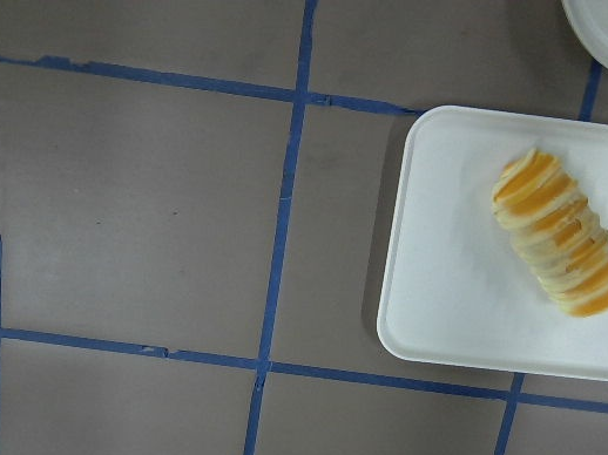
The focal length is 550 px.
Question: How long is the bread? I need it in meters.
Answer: About 0.15 meters.

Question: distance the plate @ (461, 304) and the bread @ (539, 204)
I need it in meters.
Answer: About 0.11 meters.

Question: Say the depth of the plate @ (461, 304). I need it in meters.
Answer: About 0.49 meters.

